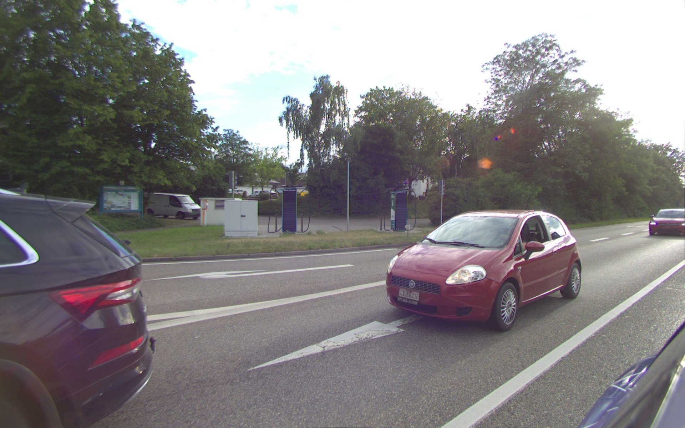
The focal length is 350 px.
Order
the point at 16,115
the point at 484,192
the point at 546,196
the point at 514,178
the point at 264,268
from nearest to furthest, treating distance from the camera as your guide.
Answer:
the point at 264,268 < the point at 16,115 < the point at 484,192 < the point at 514,178 < the point at 546,196

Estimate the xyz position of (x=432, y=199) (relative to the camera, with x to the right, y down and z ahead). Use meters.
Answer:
(6.63, -0.73, 24.76)

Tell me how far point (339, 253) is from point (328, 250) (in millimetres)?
557

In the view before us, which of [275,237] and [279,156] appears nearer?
[275,237]

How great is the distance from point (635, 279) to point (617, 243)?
8.88 metres

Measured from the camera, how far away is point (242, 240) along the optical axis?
1405 cm

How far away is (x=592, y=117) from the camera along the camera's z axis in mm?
36136

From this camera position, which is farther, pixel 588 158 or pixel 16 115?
pixel 588 158

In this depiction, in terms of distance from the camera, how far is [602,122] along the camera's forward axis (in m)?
36.2

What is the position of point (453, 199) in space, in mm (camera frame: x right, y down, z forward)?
(8038, -721, 24648)

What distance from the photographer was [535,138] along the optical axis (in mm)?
30944

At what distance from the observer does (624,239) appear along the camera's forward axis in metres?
16.2

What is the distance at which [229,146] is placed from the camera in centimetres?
4852

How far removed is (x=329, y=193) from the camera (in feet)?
119

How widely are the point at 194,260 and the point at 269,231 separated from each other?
27.3 ft

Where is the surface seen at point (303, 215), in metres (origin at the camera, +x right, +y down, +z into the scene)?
(-3.44, 0.53, 35.37)

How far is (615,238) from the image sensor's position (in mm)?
16902

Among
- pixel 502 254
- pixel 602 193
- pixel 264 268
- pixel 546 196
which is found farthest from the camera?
pixel 602 193

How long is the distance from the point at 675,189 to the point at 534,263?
9715 centimetres

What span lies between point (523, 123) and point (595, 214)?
17.3 metres

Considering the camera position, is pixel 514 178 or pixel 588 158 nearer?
pixel 514 178

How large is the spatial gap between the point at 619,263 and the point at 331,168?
27306 mm

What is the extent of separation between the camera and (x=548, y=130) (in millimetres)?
33801
